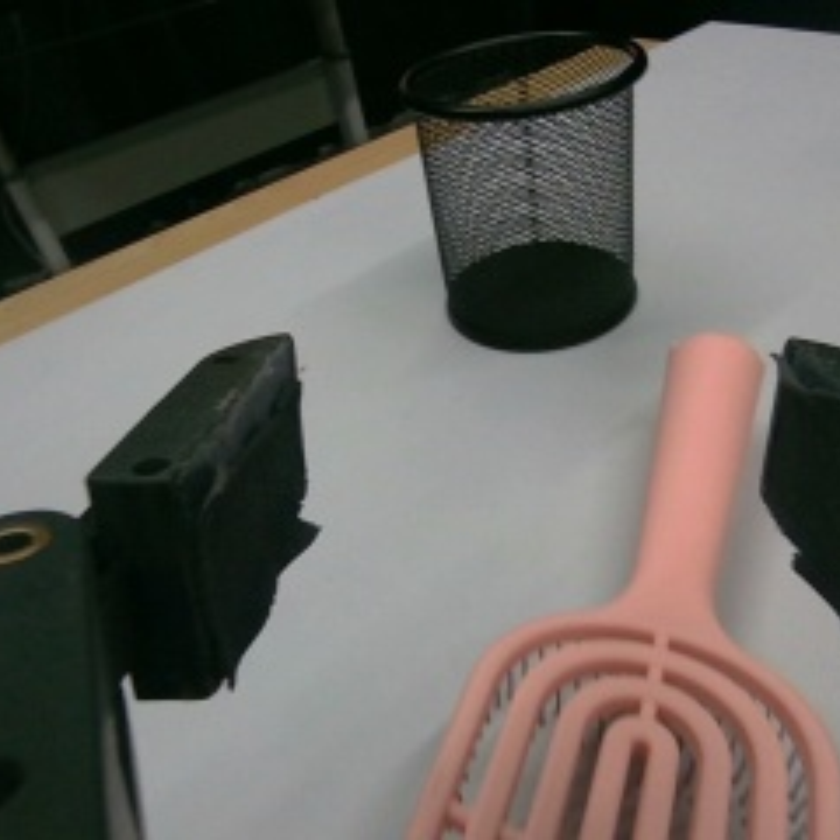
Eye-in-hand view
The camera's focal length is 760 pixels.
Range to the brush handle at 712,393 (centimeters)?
22.3 cm
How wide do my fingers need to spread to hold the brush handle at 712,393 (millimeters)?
24 mm
